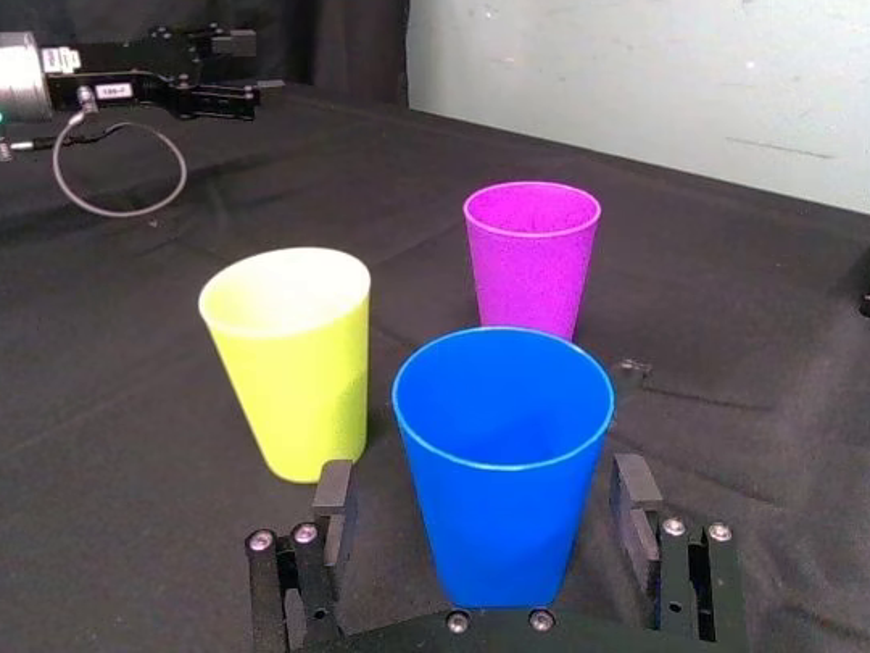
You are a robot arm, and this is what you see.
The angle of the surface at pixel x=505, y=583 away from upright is 9 degrees.
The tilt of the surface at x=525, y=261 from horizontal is 82 degrees.
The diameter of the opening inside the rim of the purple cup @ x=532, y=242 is 6.2 cm.
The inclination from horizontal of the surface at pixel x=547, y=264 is 82 degrees.
